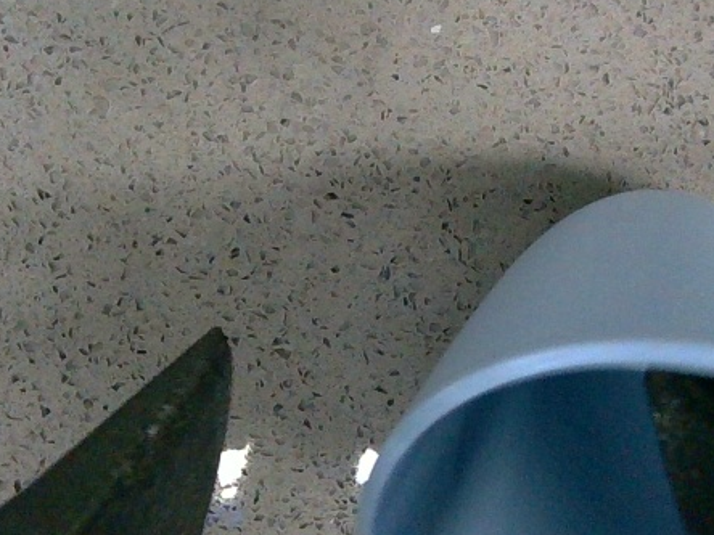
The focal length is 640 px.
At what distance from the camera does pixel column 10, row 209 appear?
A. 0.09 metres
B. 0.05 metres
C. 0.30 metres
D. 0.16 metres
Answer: D
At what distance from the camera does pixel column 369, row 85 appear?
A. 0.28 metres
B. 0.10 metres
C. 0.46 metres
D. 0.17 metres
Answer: D
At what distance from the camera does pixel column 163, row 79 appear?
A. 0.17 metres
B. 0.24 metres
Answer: A
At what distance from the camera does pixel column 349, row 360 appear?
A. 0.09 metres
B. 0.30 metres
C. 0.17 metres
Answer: C
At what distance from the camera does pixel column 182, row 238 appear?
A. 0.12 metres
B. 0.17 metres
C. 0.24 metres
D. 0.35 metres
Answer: B
